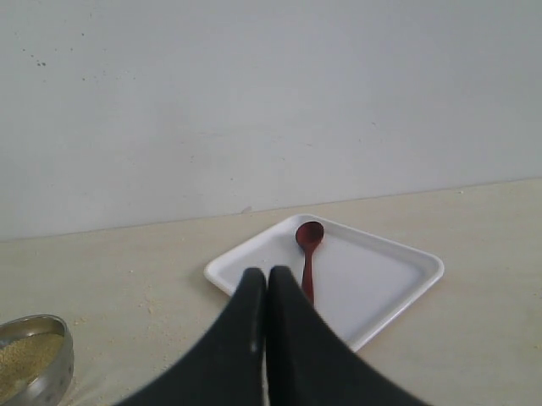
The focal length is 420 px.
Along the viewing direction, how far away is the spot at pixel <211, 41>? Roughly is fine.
24 inches.
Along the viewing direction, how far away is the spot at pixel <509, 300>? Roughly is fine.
16 inches.
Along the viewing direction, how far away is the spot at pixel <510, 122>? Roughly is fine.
24 inches.
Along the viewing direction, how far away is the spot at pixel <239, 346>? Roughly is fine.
3 inches.
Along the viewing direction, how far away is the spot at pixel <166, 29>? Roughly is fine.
24 inches.
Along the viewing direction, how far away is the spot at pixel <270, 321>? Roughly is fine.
4 inches.
